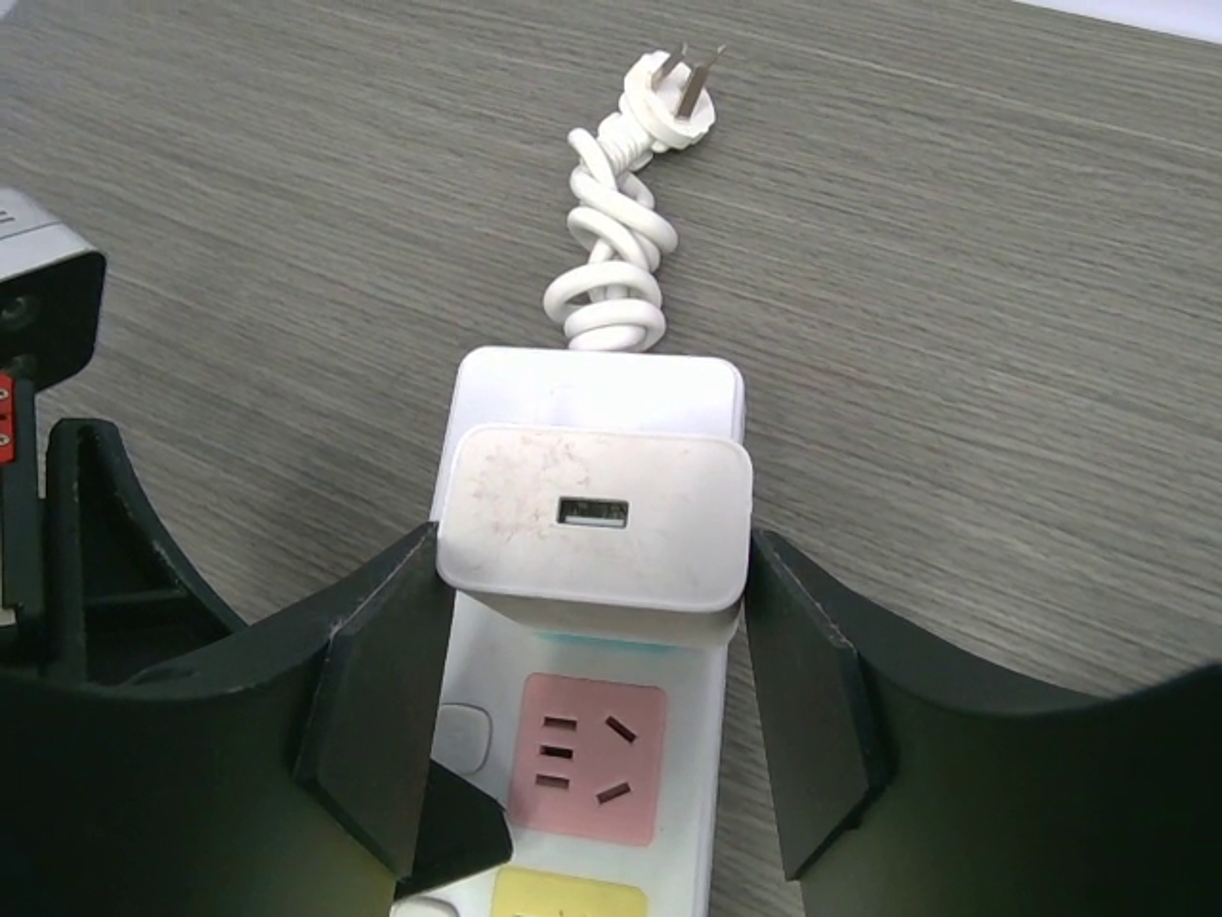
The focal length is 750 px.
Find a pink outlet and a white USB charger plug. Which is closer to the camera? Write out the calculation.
Pink outlet: at (589, 755), depth ≈ 16.7 cm
White USB charger plug: at (596, 512), depth ≈ 12.9 cm
Depths: 12.9 < 16.7
Closer to the camera: white USB charger plug
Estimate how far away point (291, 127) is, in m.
0.282
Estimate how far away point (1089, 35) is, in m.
0.245
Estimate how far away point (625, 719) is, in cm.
16.8
